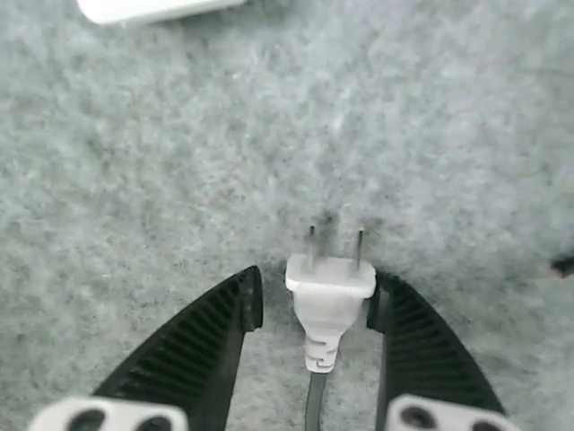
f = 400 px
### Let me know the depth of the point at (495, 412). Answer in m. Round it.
0.08 metres

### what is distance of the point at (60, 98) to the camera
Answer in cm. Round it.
11 centimetres

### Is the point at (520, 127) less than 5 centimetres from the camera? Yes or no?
No

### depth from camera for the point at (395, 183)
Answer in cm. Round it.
11 centimetres

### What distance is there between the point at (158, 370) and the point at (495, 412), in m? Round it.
0.07 metres

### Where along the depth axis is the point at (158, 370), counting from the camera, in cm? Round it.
9 centimetres

